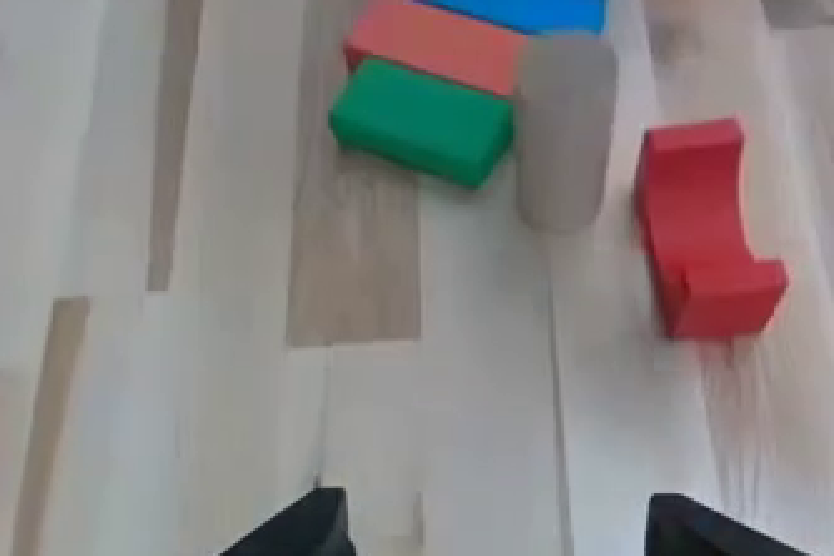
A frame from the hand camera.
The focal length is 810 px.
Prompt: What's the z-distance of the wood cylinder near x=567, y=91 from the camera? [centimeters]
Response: 22.4 cm

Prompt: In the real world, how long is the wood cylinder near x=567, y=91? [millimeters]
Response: 63 mm

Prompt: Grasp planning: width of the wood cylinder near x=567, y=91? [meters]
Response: 0.027 m

